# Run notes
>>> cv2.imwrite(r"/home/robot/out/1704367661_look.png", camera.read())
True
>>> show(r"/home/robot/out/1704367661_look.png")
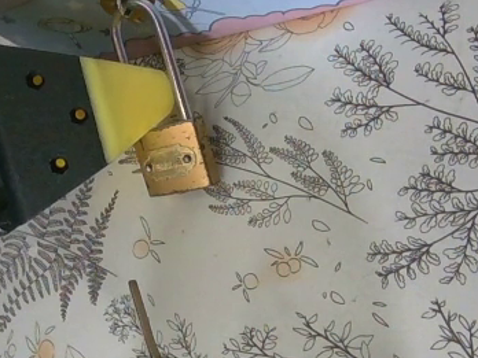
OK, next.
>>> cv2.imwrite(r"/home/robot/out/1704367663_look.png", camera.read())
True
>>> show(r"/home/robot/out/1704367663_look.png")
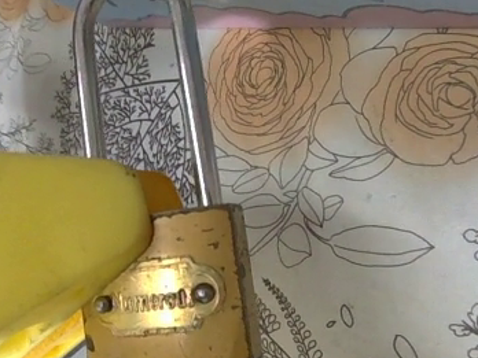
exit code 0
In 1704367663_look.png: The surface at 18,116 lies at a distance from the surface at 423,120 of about 0.157 m.
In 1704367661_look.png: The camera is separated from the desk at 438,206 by 0.163 m.
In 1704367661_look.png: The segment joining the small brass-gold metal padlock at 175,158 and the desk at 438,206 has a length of 0.091 m.
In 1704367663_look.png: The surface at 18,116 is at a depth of 0.206 m.
